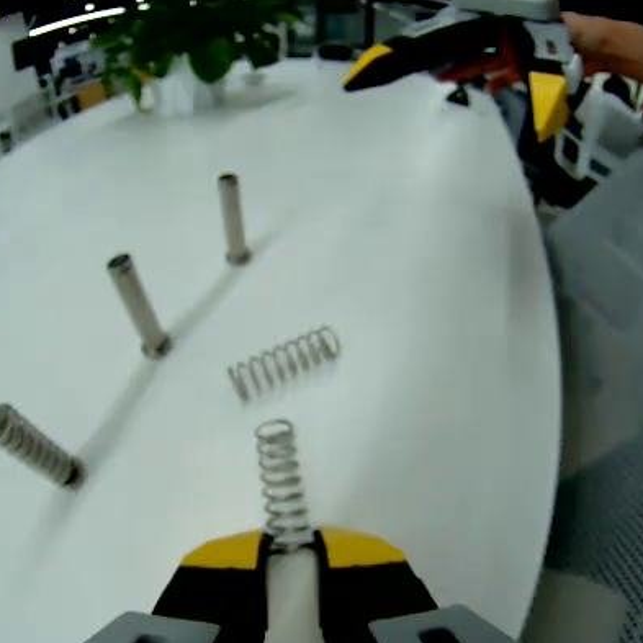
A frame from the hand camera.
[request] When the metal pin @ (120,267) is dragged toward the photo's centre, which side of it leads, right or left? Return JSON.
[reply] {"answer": "right"}
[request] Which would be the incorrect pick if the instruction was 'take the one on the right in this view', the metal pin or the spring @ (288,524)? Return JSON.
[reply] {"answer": "the metal pin"}
